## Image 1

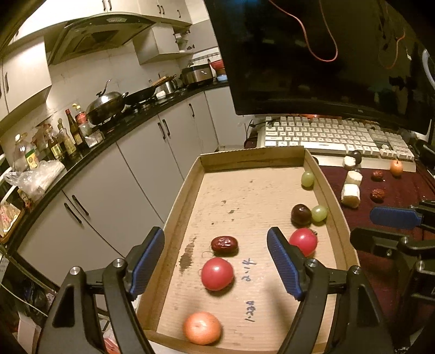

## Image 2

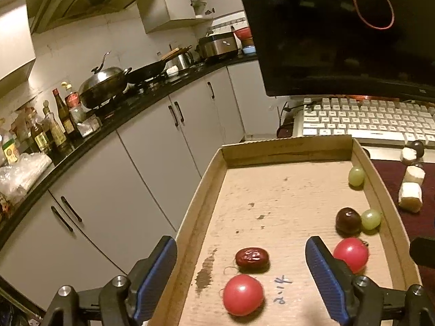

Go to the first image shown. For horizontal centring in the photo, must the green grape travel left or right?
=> Left
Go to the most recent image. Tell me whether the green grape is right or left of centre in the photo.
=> Right
